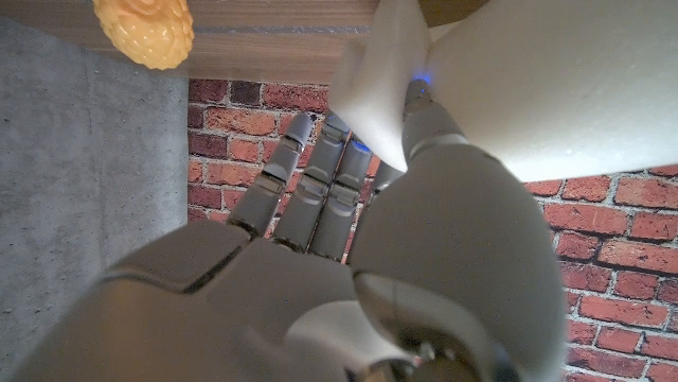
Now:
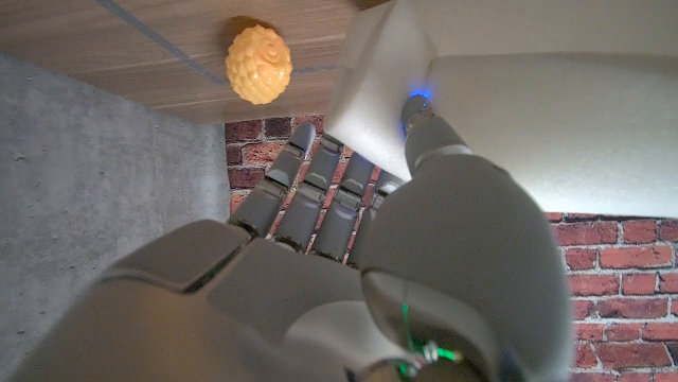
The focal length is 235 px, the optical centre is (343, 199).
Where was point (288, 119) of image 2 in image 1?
[257, 85]
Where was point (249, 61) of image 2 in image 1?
[106, 7]
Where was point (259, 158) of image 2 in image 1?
[221, 125]
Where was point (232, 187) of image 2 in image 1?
[191, 152]
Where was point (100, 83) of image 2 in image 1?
out of view
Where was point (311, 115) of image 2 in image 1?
[284, 84]
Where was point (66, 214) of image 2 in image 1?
out of view
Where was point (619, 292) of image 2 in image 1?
[593, 345]
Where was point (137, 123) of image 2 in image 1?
[64, 65]
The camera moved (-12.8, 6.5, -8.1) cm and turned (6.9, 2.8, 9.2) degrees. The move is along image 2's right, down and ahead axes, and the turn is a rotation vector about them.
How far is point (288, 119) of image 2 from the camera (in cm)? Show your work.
Same point in image 1: (257, 85)
Lens distortion: small, but non-square pixels can throw off triangulation
Depth ≈ 71.9 cm
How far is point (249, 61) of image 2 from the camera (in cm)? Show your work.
Same point in image 1: (106, 7)
Lens distortion: small, but non-square pixels can throw off triangulation
Depth ≈ 30.0 cm
